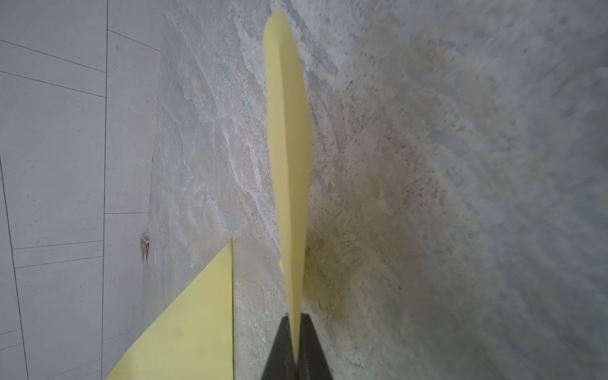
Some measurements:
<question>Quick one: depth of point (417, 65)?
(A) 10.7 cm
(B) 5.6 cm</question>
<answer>A</answer>
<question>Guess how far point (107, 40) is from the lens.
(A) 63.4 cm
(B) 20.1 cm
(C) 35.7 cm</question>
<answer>C</answer>
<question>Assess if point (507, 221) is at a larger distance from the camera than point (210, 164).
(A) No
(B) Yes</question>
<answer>A</answer>
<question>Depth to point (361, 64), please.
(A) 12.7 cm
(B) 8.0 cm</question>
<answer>A</answer>
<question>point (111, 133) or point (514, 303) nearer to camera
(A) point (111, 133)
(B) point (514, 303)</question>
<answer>B</answer>
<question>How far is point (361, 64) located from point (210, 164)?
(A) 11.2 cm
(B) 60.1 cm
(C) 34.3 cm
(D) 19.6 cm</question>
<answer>D</answer>
